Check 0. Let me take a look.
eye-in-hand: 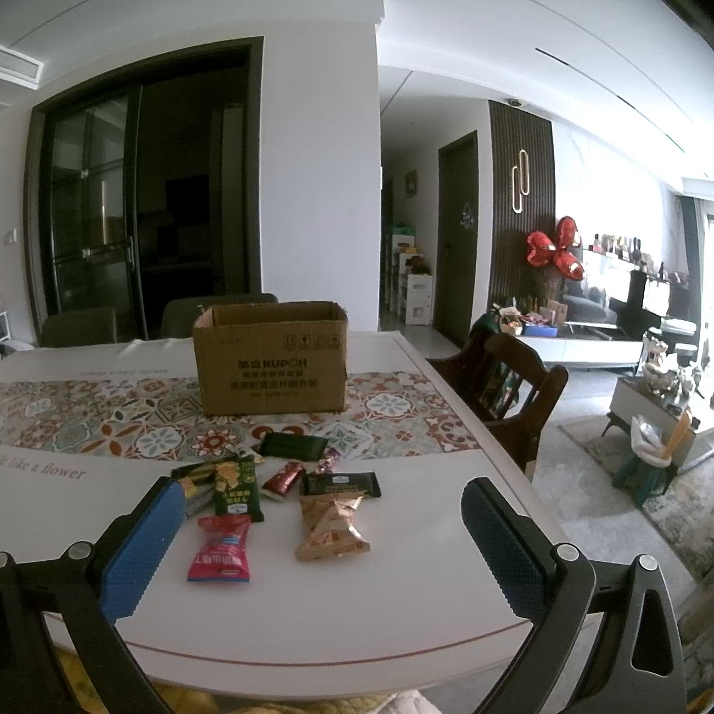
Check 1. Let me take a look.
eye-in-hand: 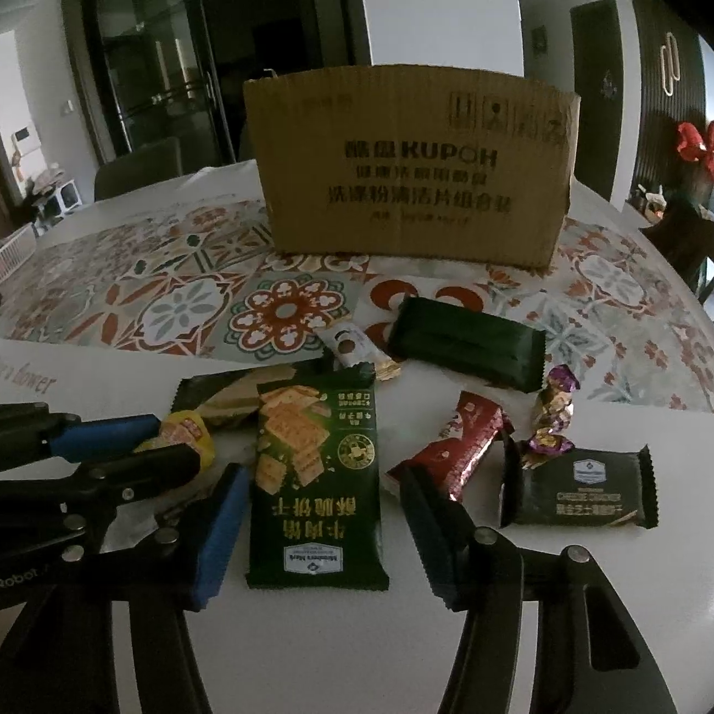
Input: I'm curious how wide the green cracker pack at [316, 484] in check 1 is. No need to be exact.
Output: From the image, the width of the green cracker pack at [316, 484] in check 1 is estimated at 45 mm.
